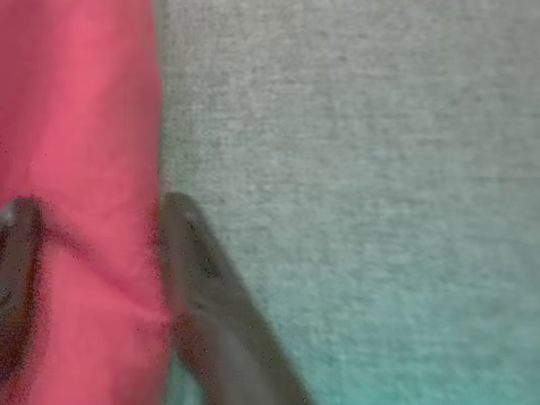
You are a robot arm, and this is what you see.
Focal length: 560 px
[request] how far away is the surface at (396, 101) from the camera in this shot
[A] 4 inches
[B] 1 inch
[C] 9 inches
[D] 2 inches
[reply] [A]
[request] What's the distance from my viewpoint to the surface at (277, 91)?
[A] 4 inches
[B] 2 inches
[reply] [A]
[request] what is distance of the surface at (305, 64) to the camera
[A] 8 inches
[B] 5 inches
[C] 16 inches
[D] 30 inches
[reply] [B]
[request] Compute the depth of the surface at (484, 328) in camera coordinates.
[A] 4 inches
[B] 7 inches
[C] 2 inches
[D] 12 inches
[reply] [A]
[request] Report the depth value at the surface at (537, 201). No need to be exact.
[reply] 4 inches
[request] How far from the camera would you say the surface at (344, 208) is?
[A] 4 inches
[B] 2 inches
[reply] [A]
